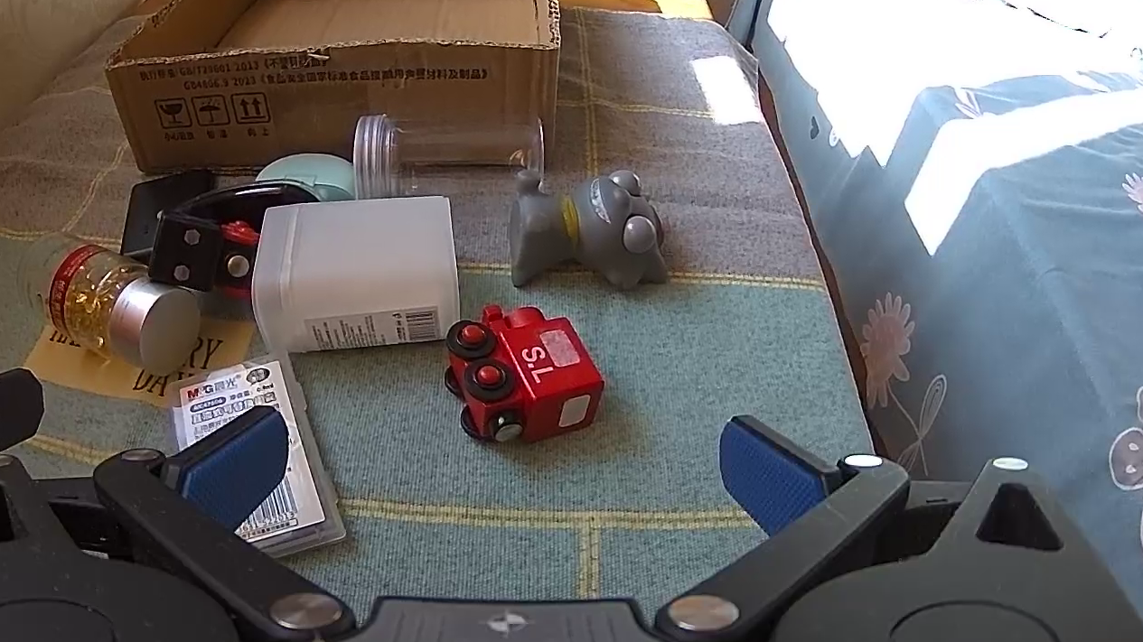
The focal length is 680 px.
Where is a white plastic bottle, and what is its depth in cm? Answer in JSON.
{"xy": [356, 273], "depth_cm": 26.0}
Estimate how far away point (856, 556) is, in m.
0.069
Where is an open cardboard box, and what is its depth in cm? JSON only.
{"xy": [348, 107], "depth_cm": 34.0}
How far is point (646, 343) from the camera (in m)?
0.288
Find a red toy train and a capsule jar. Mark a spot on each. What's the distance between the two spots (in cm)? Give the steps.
Red toy train: pixel (529, 373), depth ≈ 24.1 cm
Capsule jar: pixel (114, 304), depth ≈ 24.3 cm
Offset in the image plane ≈ 17.1 cm
Depth offset = 24.3 − 24.1 = 0.2 cm
Straight-line distance = √(offset in the image plane² + depth offset²) = √(17.1² + 0.2²) = 17.1 cm
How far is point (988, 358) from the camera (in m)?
0.537
